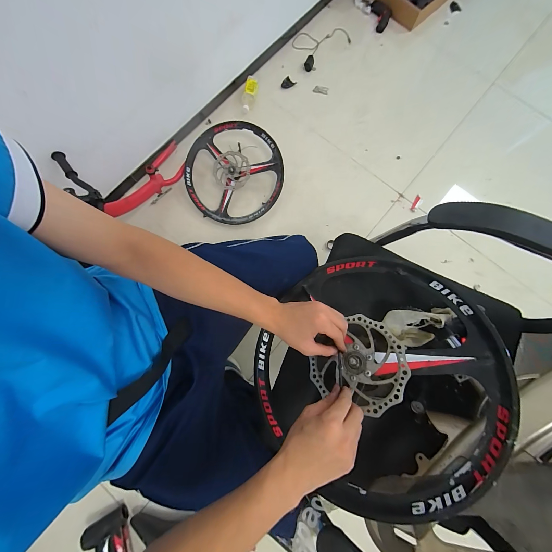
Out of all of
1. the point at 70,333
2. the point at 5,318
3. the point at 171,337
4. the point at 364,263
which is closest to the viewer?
the point at 5,318

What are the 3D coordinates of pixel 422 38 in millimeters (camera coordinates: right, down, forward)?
(759, -1236, 1250)

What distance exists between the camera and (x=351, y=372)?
38.9 cm

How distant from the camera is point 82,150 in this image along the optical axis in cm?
81.7

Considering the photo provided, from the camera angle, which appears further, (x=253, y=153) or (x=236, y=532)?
(x=253, y=153)

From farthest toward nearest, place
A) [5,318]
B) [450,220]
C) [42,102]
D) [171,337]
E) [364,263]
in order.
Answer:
[42,102]
[364,263]
[171,337]
[450,220]
[5,318]

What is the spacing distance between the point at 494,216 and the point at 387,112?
43.82 inches

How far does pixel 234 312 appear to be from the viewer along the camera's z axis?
37.2 centimetres

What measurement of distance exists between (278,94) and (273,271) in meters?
1.115

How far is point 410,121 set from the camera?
1.153m

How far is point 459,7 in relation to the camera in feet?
4.163

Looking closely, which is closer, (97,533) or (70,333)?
(70,333)

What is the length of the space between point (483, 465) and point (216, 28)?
1.532 m

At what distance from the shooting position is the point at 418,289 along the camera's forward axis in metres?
0.444

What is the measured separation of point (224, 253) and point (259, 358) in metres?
0.230

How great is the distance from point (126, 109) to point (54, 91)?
0.177 meters

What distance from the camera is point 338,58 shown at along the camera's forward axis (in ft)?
4.074

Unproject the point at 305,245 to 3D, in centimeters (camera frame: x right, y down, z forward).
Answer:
(6.7, -6.8, 53.8)

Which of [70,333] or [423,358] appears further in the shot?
[423,358]

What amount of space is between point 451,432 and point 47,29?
1.152 metres

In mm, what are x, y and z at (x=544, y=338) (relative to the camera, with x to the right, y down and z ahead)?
(574, 134, 515)

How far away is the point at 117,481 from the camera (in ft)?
1.338

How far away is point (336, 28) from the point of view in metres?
1.256
